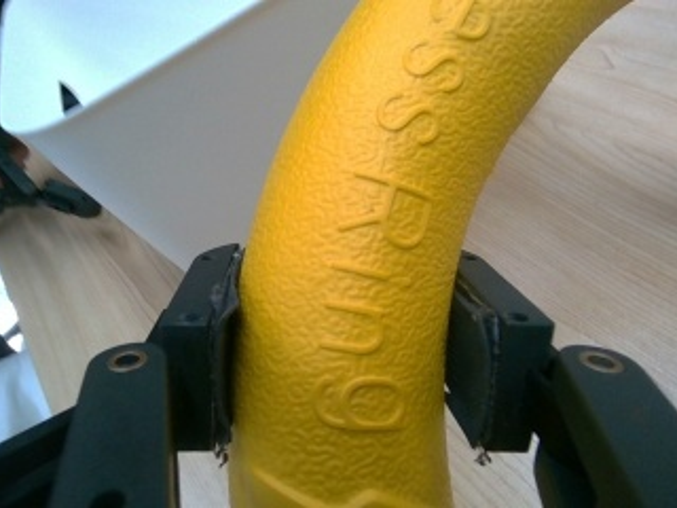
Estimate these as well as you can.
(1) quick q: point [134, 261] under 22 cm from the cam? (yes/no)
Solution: no
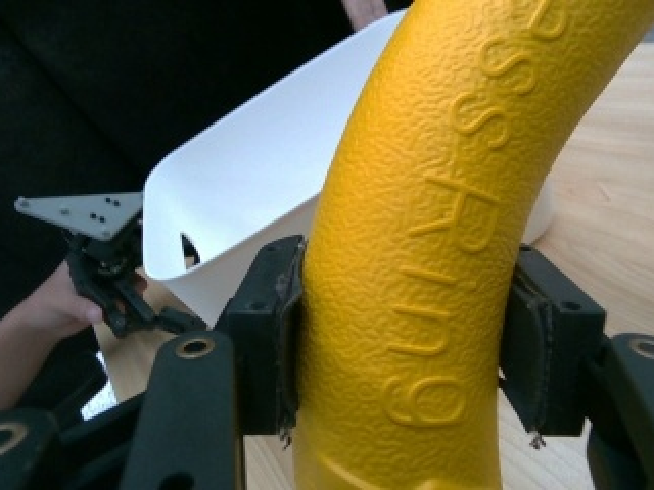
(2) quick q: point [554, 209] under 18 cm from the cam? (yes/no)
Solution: no
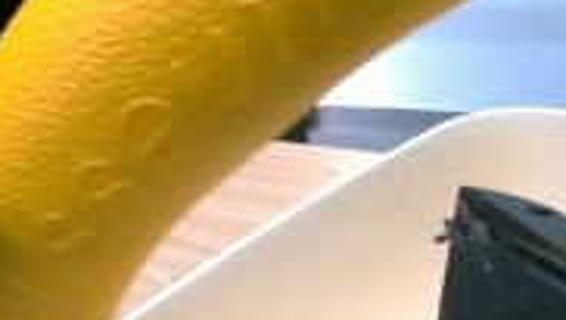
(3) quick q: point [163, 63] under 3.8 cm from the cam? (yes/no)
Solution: no
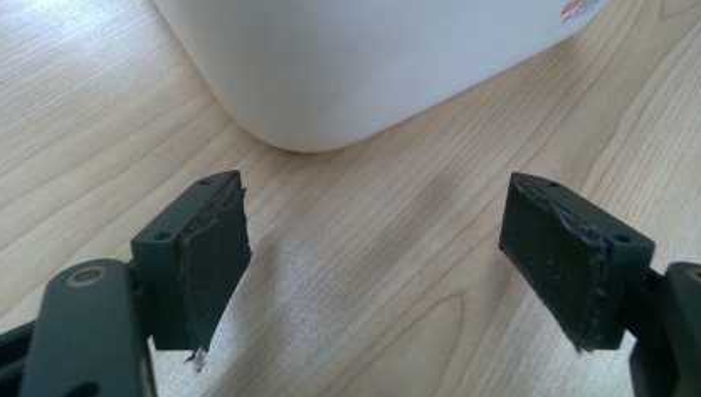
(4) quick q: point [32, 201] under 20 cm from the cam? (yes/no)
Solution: yes
